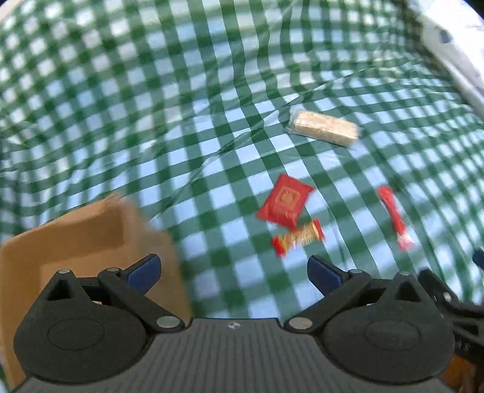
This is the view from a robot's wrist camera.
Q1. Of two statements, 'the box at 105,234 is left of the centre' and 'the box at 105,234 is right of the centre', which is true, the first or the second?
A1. the first

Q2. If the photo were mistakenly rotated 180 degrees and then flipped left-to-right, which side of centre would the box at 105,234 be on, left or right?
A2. left

